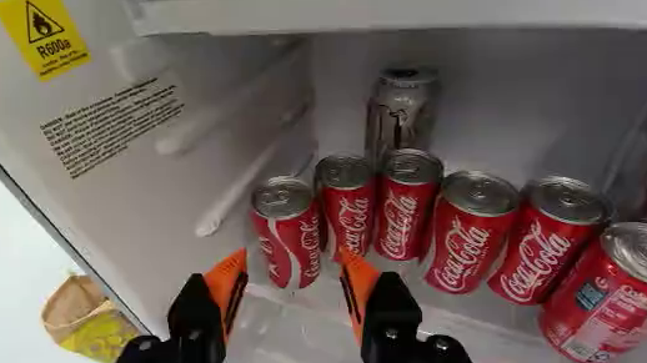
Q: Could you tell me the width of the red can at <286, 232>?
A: 52 millimeters
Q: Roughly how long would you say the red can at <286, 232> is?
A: 109 millimeters
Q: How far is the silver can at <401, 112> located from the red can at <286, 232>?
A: 163 millimeters
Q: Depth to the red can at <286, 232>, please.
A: 242 millimeters
